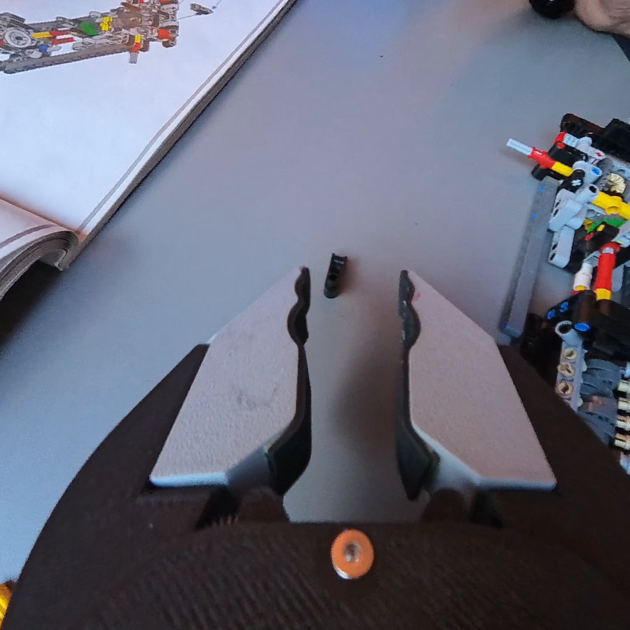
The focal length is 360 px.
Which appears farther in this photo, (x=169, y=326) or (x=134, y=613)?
(x=169, y=326)

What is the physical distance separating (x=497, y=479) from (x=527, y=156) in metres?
0.246

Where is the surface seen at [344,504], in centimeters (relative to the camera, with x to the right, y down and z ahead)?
(1.3, 7.6, 14.4)

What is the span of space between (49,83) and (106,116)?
0.125 feet

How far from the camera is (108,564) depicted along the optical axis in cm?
5.7

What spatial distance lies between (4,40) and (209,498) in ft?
0.956

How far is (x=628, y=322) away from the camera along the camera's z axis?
4.95 inches

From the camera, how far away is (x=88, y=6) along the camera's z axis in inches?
9.49

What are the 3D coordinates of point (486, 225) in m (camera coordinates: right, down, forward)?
(0.105, -0.055, 0.202)

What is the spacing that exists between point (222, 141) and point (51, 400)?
15.5 centimetres

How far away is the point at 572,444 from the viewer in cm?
6.4

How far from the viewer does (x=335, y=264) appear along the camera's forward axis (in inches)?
7.07

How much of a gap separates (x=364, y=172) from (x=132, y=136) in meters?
0.128

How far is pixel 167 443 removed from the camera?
0.074m

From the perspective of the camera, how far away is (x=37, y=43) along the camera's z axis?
0.731 feet

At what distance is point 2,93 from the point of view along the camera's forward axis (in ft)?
0.677

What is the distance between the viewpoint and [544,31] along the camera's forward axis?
0.289m

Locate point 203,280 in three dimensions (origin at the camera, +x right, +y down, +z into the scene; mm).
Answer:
(-52, -17, 178)

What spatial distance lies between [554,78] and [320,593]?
0.371 metres

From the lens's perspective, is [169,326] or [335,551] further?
[169,326]
